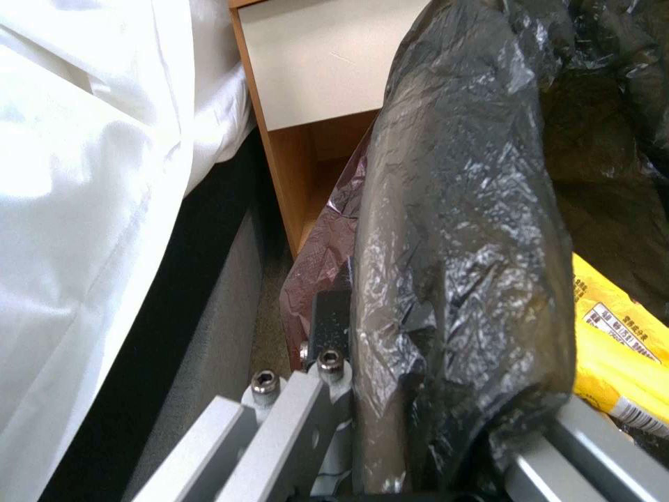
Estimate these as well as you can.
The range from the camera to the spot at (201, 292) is 17.8 inches.
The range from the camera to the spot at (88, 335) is 8.9 inches.
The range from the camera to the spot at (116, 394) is 12.0 inches.
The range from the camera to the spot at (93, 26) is 8.8 inches.
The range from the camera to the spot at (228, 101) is 17.7 inches.
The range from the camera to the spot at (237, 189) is 21.7 inches.
